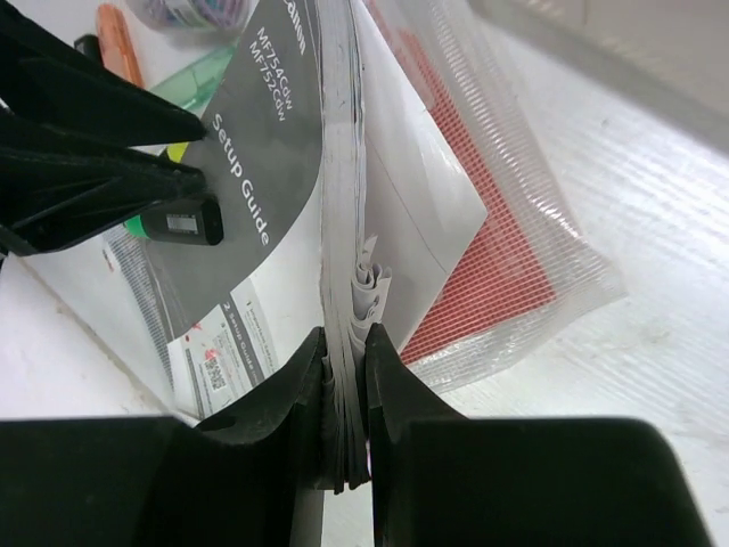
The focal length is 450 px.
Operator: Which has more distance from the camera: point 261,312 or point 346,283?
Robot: point 261,312
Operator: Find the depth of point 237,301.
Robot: 24.8 cm
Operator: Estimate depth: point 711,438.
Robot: 21.1 cm
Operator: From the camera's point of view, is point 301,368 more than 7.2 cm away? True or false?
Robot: true
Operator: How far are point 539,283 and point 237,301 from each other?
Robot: 16.2 cm
